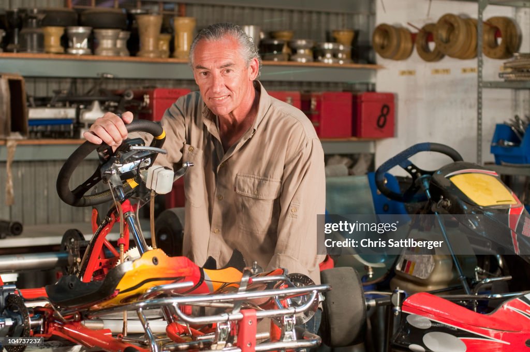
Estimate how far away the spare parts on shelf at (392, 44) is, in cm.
564.8
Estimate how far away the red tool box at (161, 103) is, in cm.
462.1
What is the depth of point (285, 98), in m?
5.121
